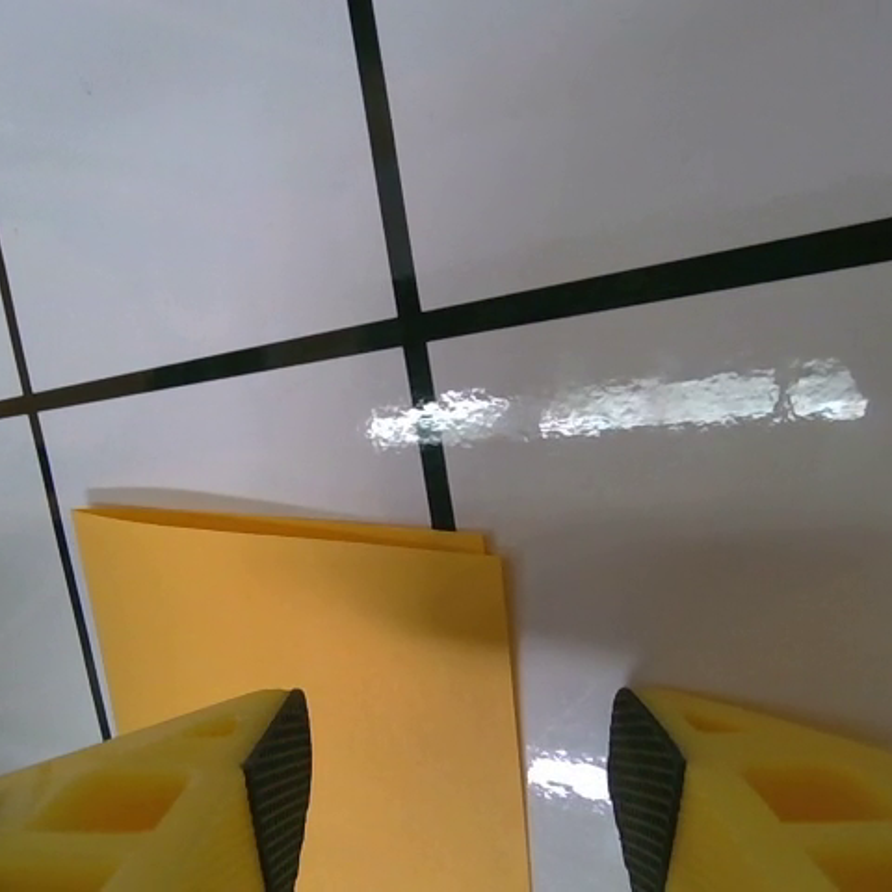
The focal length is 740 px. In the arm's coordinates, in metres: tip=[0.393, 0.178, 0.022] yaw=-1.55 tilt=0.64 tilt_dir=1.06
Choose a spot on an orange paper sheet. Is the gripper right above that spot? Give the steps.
Orange paper sheet: at (381, 621)
Where the gripper would land: (503, 690)
Offset right in the image ≈ -0.021 m
Offset up in the image ≈ 0.006 m
Image right, in the arm's axes = (cos(yaw), sin(yaw)) = (cos(-1.55), sin(-1.55)) = (0.021, -1.000)
Image up, in the arm's axes = (-sin(yaw), cos(yaw)) = (1.000, 0.021)
Move = offset right × image right + offset up × image up = -0.021 × (0.021, -1.000) + 0.006 × (1.000, 0.021) = (0.006, 0.021) m
Goal = tip + move = (0.393, 0.178) + (0.006, 0.021) = (0.399, 0.199) m
Length of the move = √(0.006² + 0.021²) = 0.022 m
Lined up (within 0.02 m)? 0.022 ≥ 0.02, so no
